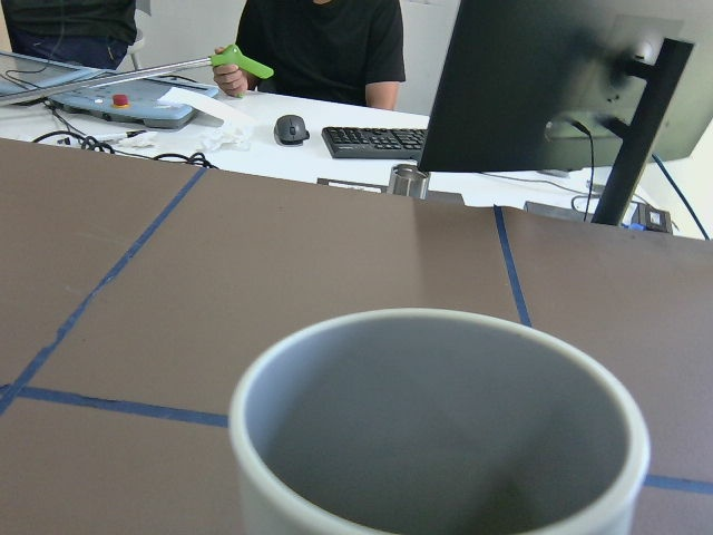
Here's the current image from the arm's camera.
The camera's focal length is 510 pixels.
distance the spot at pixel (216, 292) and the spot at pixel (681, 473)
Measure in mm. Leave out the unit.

408

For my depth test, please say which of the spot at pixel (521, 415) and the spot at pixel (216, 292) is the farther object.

spot at pixel (216, 292)

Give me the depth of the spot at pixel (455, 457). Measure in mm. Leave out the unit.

155

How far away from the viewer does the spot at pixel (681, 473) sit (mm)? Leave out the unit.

379

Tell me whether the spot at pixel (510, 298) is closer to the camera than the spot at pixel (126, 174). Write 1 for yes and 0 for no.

1

